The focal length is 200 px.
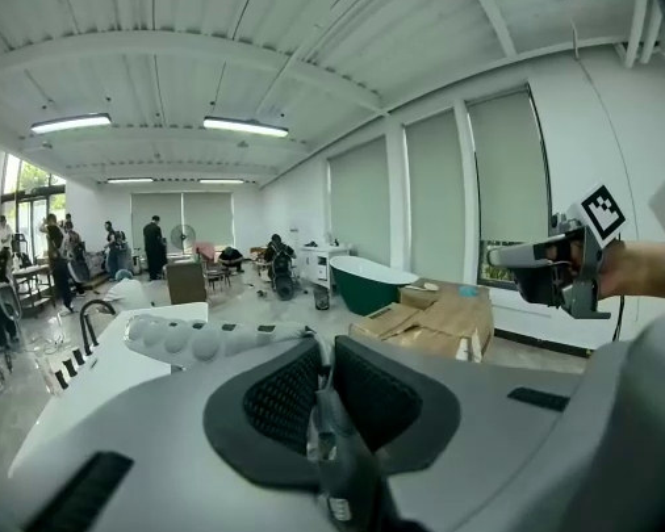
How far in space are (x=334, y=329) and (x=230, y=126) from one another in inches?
110.73

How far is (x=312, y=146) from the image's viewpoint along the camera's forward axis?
11.275ft

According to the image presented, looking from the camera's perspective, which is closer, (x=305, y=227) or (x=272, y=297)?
(x=272, y=297)

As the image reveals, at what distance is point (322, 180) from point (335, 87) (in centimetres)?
201.0

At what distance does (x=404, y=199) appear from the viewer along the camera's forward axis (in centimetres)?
244.2

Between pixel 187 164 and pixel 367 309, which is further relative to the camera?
pixel 187 164

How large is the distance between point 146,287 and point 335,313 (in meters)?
3.843

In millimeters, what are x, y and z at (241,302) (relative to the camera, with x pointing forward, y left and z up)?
(2949, 1435, -608)

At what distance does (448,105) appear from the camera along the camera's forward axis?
1668mm

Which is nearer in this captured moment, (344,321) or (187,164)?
(344,321)

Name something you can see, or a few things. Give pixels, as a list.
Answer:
- bath mat [193, 336]

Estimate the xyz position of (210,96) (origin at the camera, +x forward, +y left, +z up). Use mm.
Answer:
(1631, 1478, 2046)

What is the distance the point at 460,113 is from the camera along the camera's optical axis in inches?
63.33

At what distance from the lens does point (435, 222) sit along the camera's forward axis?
2268 mm

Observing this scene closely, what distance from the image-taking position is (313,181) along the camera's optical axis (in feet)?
12.583

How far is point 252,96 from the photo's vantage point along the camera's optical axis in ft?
5.982

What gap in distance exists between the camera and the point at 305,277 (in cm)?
373.9

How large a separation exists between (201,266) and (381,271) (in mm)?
2367
